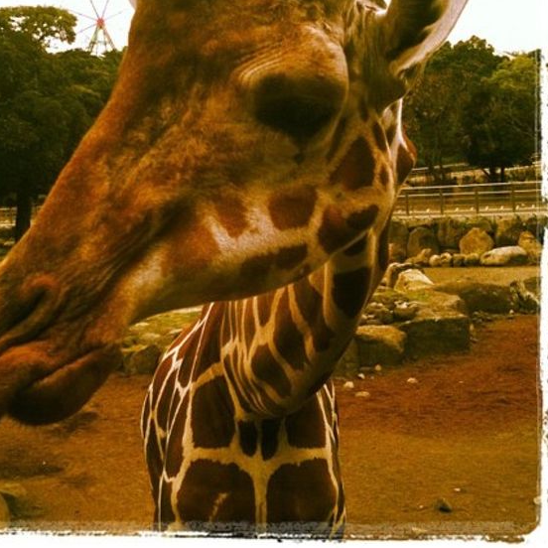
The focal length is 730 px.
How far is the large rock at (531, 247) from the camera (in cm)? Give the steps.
Opposite edges: (520, 232), (540, 261)
True size ~ 32.4 cm
Size in pixels = sqrt((540 - 520)**2 + (261 - 232)**2) = 35 px
Depth = focal length * true size / size in pixels = 730 * 32.4 / 35 = 675.8 cm
